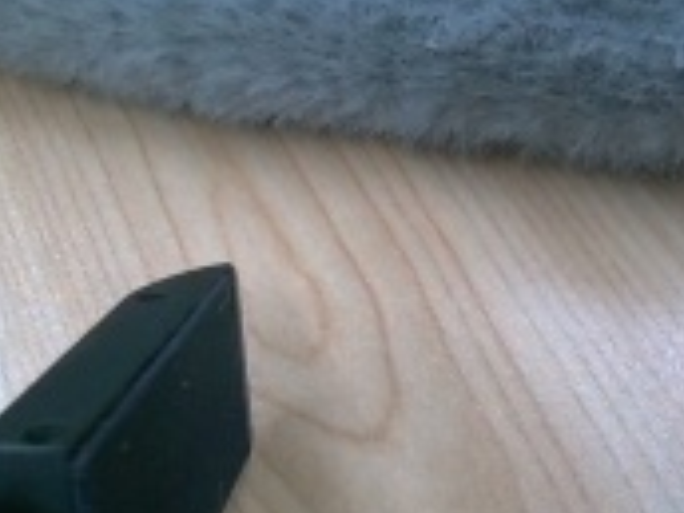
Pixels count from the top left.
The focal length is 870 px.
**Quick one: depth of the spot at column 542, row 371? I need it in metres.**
About 0.104m

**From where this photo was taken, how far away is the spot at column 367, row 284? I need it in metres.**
About 0.114m

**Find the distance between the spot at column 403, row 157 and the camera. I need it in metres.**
About 0.123m

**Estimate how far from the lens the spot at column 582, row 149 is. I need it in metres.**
About 0.113m

